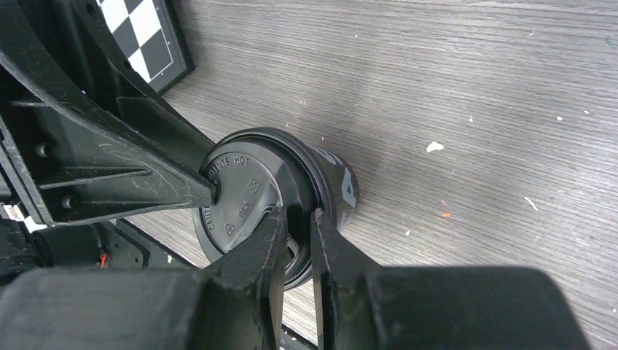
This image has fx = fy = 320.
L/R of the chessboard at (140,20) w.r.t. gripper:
left
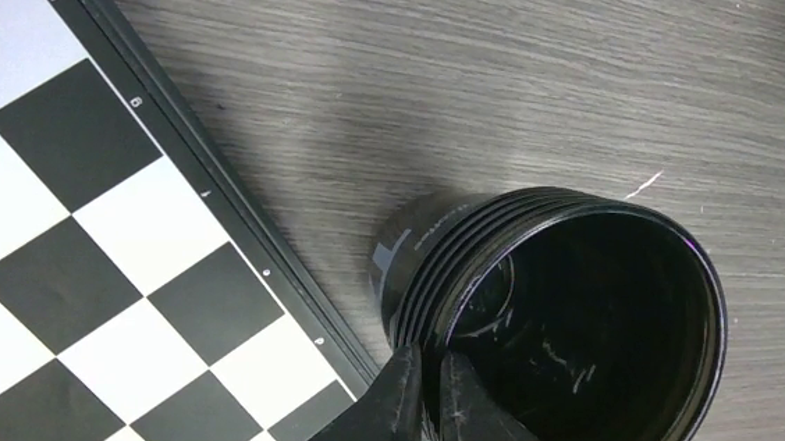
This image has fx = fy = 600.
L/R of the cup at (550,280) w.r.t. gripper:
right
